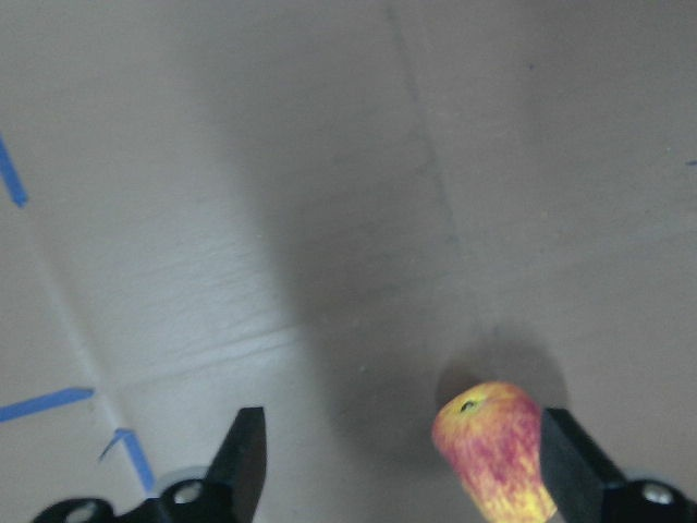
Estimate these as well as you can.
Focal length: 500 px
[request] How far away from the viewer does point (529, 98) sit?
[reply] 28.6 cm
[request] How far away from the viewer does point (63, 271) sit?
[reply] 31.0 cm
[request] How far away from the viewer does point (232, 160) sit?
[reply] 29.4 cm
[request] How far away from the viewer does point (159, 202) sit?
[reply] 30.0 cm
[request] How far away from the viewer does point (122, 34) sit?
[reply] 28.1 cm
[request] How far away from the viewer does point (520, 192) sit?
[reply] 29.6 cm
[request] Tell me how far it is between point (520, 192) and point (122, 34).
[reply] 24.3 cm
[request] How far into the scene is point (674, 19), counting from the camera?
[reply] 27.6 cm
